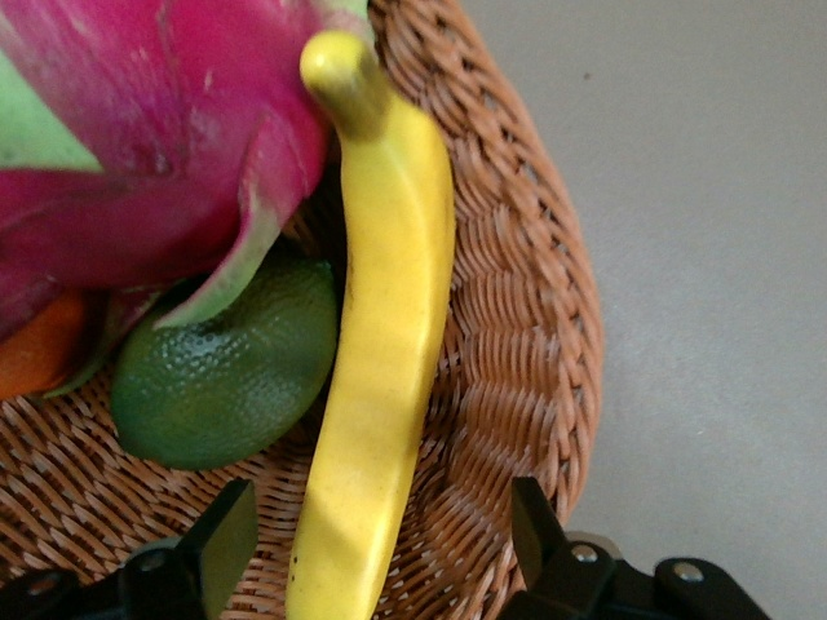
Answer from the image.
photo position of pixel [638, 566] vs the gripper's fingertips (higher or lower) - lower
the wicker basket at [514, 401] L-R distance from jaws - 0.045 metres right
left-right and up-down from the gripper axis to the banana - 0.005 metres right / 0.097 metres up
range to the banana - 0.141 metres
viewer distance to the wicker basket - 0.172 metres
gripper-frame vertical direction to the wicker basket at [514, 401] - up
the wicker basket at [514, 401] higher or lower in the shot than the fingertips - higher
